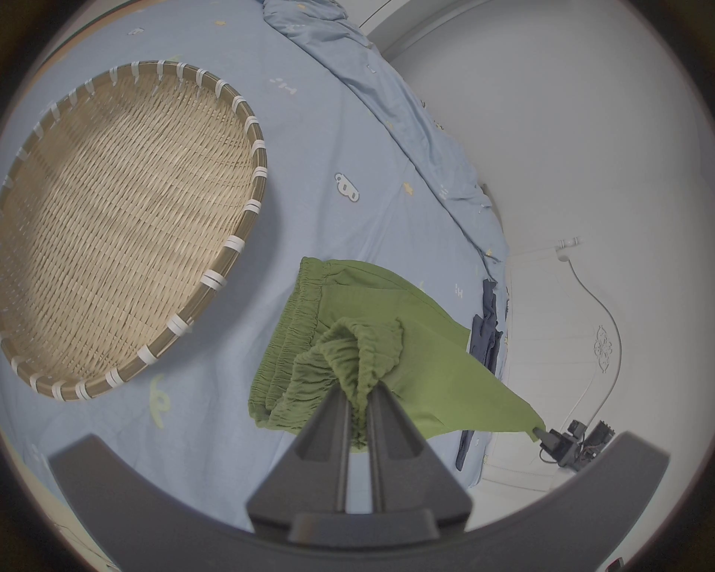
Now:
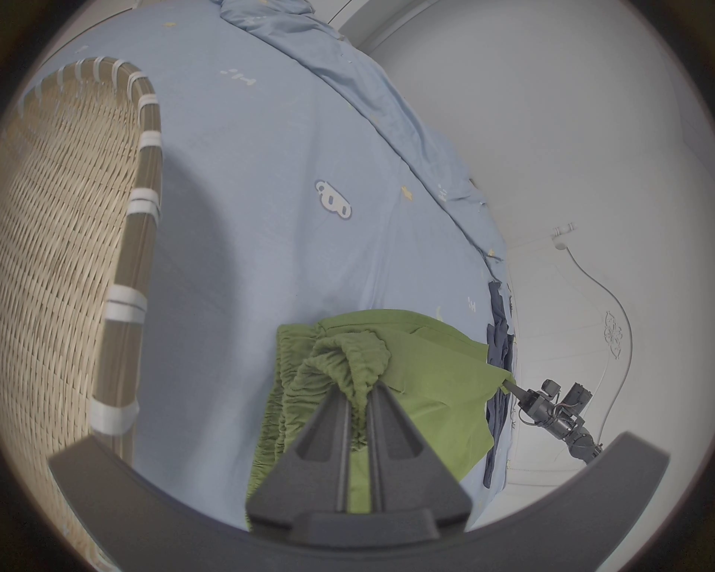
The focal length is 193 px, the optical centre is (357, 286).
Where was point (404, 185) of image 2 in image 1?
[407, 182]
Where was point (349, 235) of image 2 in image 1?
[354, 213]
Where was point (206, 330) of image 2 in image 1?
[258, 251]
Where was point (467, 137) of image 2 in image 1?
[484, 144]
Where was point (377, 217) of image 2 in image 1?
[378, 203]
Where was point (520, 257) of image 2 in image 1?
[522, 265]
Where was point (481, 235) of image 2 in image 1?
[480, 235]
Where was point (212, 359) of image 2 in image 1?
[259, 268]
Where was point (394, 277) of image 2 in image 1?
[385, 248]
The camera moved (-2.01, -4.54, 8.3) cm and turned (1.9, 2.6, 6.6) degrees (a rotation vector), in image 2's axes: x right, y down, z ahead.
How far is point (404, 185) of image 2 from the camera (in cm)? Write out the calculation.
Match in image 1: (407, 182)
Lens distortion: too large to triangulate
Estimated depth: about 33.8 cm
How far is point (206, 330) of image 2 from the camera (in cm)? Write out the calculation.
Match in image 1: (258, 251)
Lens distortion: too large to triangulate
Estimated depth: about 10.0 cm
